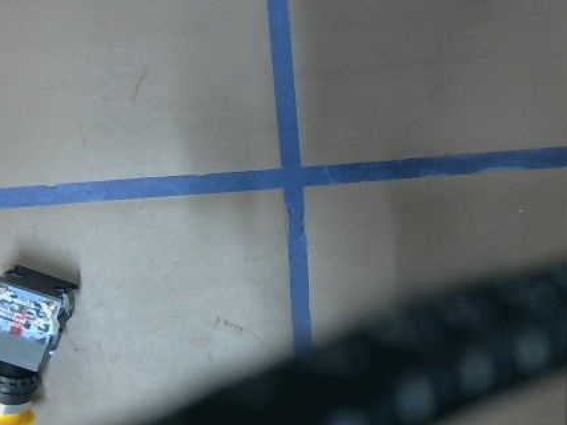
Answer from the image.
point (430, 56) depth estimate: 31cm
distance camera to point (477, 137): 32cm
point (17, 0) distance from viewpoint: 29cm
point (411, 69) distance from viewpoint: 31cm
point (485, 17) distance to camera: 31cm
